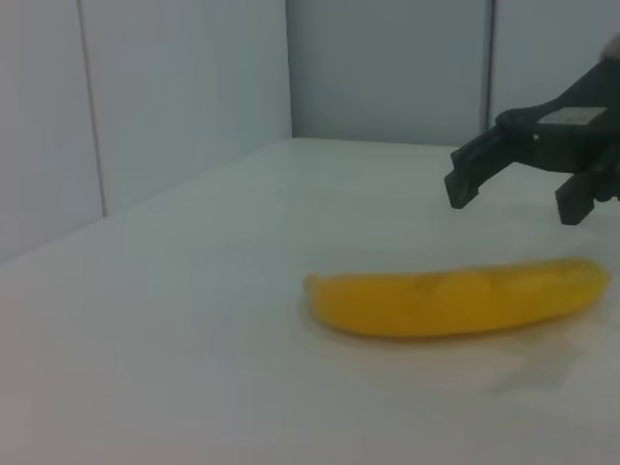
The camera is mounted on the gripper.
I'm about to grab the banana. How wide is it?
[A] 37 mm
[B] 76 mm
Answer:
A
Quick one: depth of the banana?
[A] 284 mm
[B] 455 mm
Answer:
B
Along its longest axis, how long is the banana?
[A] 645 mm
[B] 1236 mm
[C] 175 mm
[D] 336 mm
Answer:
C
